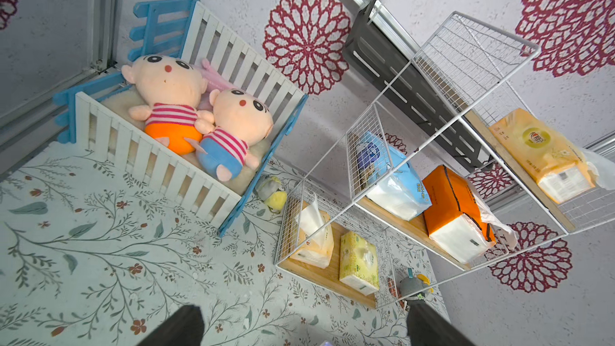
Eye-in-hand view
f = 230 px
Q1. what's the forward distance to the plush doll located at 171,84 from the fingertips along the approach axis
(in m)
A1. around 0.361 m

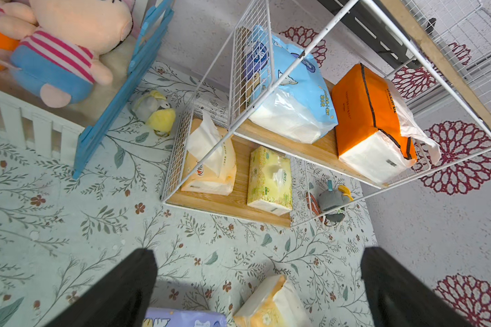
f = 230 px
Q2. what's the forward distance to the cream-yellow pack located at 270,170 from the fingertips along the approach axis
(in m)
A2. around 0.351 m

